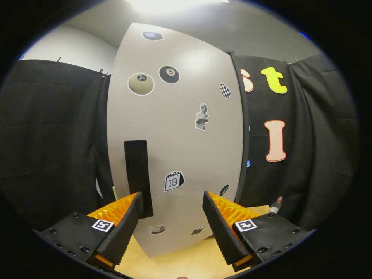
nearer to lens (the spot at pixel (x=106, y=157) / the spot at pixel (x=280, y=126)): The spot at pixel (x=280, y=126)
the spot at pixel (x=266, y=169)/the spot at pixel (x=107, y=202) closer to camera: The spot at pixel (x=266, y=169)
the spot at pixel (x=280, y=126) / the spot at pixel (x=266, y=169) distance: 358 millimetres
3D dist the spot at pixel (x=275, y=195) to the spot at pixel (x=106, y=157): 1369 millimetres
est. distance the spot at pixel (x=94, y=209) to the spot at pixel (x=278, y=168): 1526 millimetres
